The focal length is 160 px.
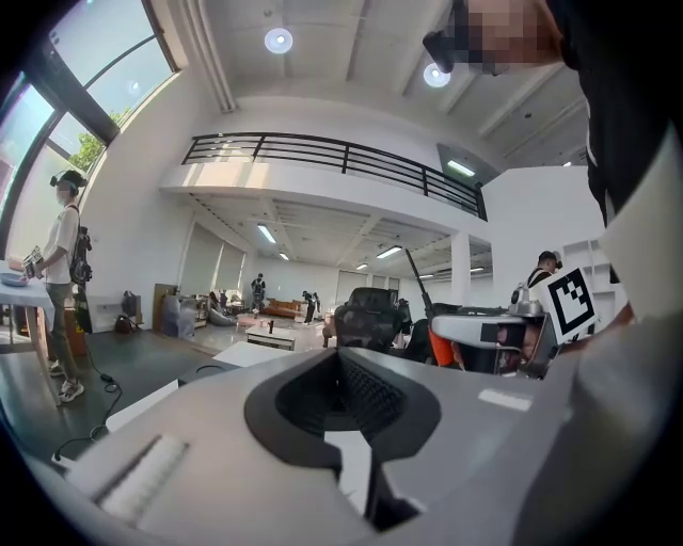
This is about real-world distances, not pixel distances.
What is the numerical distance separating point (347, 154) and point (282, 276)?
473.1cm

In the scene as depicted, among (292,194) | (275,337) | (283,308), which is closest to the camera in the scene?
(275,337)

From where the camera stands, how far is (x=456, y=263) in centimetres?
248.1

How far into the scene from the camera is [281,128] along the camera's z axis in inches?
94.70

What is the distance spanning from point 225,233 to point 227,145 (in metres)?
2.651

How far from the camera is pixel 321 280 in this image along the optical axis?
19.998ft

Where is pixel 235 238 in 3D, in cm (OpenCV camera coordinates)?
(-336.3, -103.6, 467.6)

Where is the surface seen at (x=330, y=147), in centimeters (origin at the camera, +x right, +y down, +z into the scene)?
(-14.4, -215.7, 242.6)

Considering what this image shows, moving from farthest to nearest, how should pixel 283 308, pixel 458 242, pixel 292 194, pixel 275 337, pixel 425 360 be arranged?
pixel 283 308 → pixel 458 242 → pixel 292 194 → pixel 275 337 → pixel 425 360

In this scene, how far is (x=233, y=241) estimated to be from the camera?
15.184ft

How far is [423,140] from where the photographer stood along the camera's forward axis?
290.9 centimetres

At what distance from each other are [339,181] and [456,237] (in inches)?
89.34

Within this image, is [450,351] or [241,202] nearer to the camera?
[450,351]

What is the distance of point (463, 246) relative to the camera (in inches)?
94.68

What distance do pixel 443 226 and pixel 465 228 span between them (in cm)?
54.7

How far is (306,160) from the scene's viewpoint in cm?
232.6

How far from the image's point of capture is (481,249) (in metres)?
3.360

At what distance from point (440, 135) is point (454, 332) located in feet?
15.952

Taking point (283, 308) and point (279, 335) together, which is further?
point (283, 308)

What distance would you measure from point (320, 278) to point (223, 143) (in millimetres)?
5012

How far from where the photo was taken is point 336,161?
7.931 ft

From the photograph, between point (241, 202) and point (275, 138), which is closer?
point (275, 138)

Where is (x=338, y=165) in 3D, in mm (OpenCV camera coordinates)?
(5, -1731, 2391)
